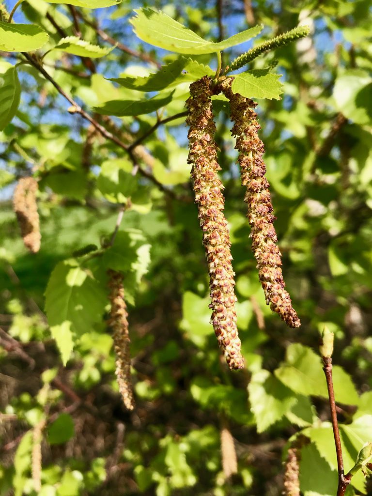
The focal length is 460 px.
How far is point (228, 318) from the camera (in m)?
0.09
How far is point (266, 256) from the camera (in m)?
0.10
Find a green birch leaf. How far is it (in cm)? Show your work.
Location: (180, 34)
Endpoints: (129, 21), (256, 35)
Size in the image = sqrt((256 - 129)^2 + (35 - 21)^2) = 128 px
Physical size ≈ 2.7 cm
Distance from the camera = focal length * physical size / size in the image = 460 * 2.7 / 128 = 9.7 cm
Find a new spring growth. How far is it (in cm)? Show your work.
Location: (213, 219)
Endpoints: (195, 82), (231, 368)
Size in the image = sqrt((231 - 195)^2 + (368 - 82)^2) = 288 px
Physical size ≈ 6.1 cm
Distance from the camera = focal length * physical size / size in the image = 460 * 6.1 / 288 = 9.7 cm
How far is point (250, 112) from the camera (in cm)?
9.9
